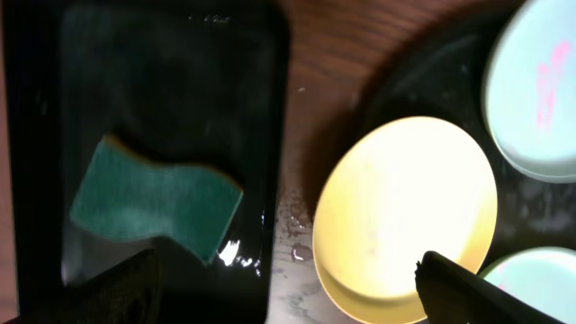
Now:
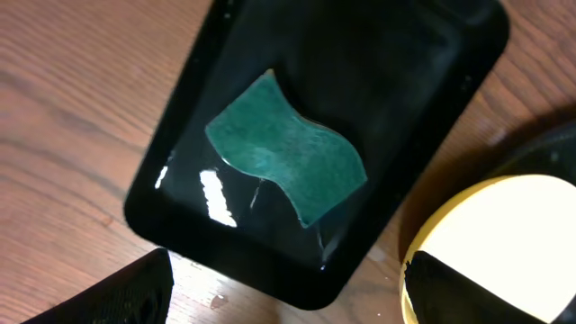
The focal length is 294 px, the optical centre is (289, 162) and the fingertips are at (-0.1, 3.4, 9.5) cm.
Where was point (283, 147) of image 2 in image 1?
[146, 201]
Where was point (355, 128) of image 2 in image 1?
[215, 151]
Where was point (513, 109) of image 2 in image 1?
[354, 72]
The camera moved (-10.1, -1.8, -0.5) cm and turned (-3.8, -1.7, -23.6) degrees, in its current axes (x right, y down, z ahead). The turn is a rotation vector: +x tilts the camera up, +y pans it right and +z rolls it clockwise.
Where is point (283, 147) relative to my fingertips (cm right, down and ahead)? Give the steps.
Same point in image 1: (146, 201)
Lens distortion: small
Without the rotation = (146, 201) rotated by (3.8, 1.7, 23.6) degrees = (157, 124)
Parallax in x = 157 - 283 = -126 px
Pixels from centre = 157 - 289 = -132 px
Depth = (focal length · move right - pixels from centre · move ahead) / parallax = (294 · (-10.1) - (-132) · (-0.5)) / (-126) = (-2969.4 - 66) / (-126) = -3035.4 / (-126) = 24.1 cm
Right of the camera = (x - centre x) · depth / focal length = (283 - 289) · 24.1 / 294 = -0.5 cm
Down from the camera = (y - centre y) · depth / focal length = (147 - 162) · 24.1 / 294 = -1.2 cm
From the fingertips = (right, down, depth) - fingertips = (-0.5, -1.2, 24.1) - (-0.1, 3.4, 9.5) = (-0.4, -4.6, 14.6) cm
If I closed now, would that point be between the fingertips? no
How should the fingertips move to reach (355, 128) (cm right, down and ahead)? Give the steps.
Same point in image 1: (215, 151)
Lens distortion: small
Without the rotation = (215, 151) rotated by (3.8, 1.7, 23.6) degrees = (238, 105)
Parallax in x = 238 - 355 = -117 px
Pixels from centre = 238 - 289 = -51 px
Depth = (focal length · move right - pixels from centre · move ahead) / parallax = (294 · (-10.1) - (-51) · (-0.5)) / (-117) = (-2969.4 - 25.5) / (-117) = -2994.9 / (-117) = 25.6 cm
Right of the camera = (x - centre x) · depth / focal length = (355 - 289) · 25.6 / 294 = 5.7 cm
Down from the camera = (y - centre y) · depth / focal length = (128 - 162) · 25.6 / 294 = -3.0 cm
From the fingertips = (right, down, depth) - fingertips = (5.7, -3.0, 25.6) - (-0.1, 3.4, 9.5) = (5.8, -6.4, 16.1) cm
If I closed now, would that point be between the fingertips? no
